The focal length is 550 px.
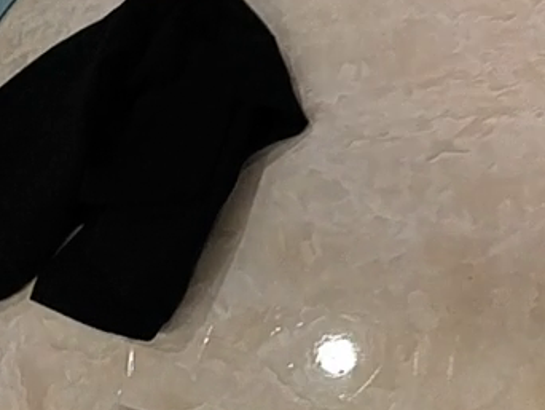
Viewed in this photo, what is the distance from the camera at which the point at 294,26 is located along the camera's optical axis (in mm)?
431

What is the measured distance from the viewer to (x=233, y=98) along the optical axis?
1.200ft

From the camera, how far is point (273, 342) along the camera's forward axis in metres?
0.317

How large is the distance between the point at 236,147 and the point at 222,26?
0.340ft

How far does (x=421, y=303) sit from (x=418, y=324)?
0.041ft

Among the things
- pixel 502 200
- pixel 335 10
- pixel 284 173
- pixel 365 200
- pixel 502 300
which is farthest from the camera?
pixel 335 10

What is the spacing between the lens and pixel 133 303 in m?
0.332

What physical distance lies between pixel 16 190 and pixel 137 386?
19.8 cm

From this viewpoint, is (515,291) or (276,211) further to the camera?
(276,211)

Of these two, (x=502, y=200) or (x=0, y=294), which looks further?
(x=0, y=294)

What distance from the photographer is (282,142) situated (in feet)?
1.244

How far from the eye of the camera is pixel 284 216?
13.90 inches

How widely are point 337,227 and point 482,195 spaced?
0.093m

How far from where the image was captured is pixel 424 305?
0.299m

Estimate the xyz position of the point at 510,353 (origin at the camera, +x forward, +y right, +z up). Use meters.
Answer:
(0.270, 0.129, -0.082)

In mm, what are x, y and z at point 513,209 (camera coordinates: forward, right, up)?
(306, 145, -4)

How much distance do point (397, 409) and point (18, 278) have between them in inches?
11.48

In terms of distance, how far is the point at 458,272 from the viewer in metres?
0.301

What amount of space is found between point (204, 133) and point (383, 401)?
7.96 inches

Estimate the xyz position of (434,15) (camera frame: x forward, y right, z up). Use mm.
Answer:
(392, 125, 147)

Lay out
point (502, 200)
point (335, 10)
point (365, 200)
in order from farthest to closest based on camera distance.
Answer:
point (335, 10), point (365, 200), point (502, 200)

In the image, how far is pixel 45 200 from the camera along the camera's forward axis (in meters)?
0.388

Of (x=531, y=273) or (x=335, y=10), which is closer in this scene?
(x=531, y=273)
